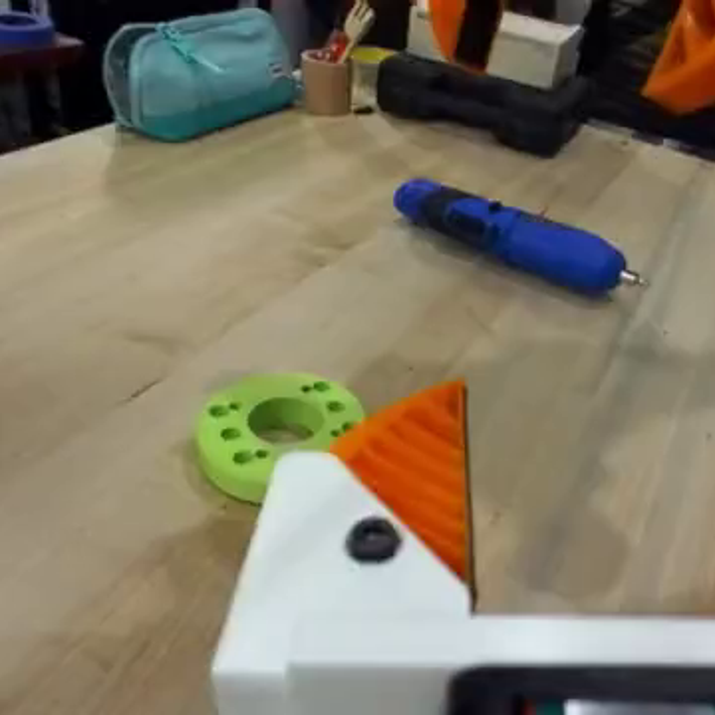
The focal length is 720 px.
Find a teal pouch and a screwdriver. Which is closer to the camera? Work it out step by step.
Teal pouch: at (197, 70), depth ≈ 70.7 cm
Screwdriver: at (549, 249), depth ≈ 57.7 cm
Comparison: 57.7 < 70.7
Answer: screwdriver
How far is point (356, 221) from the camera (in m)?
0.635
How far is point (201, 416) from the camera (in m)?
0.377
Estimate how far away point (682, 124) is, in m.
1.789
